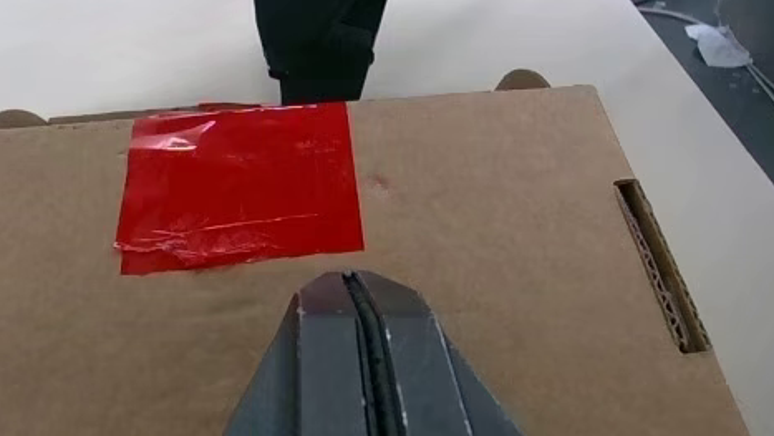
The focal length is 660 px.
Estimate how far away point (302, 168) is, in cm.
12.4
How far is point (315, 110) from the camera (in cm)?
13.3
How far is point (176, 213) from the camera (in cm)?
11.9
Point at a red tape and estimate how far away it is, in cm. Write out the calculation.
Location: (252, 184)
Opposite edges: (123, 197), (354, 173)
Size in the image = √((354 - 123)² + (197 - 173)²) = 232 px
Real size ≈ 4.3 cm
Distance from the camera = focal length × real size / size in the image = 660 × 4.3 / 232 = 12.2 cm
